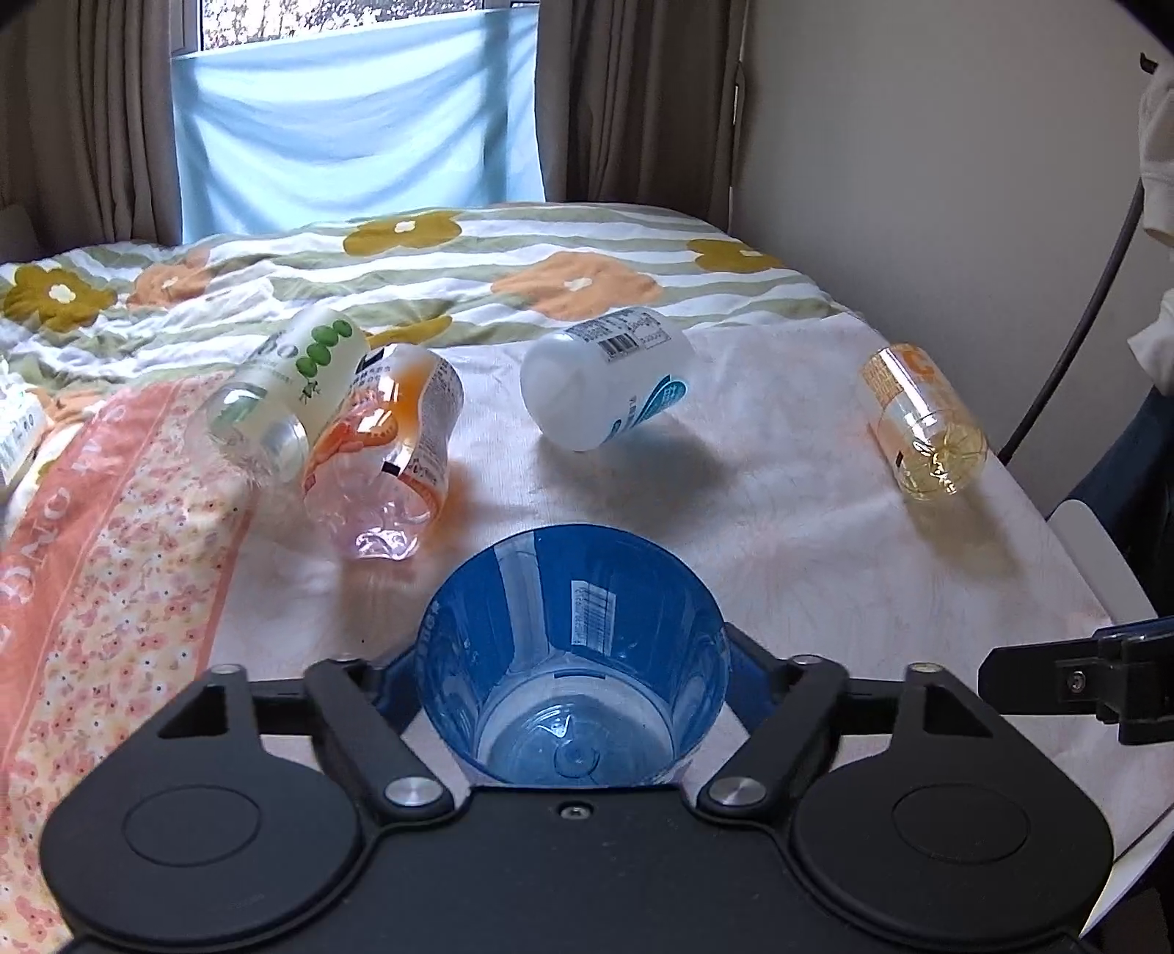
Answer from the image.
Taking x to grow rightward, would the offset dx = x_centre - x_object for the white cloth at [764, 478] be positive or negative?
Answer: Negative
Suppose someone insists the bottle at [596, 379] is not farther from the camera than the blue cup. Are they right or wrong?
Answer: Wrong
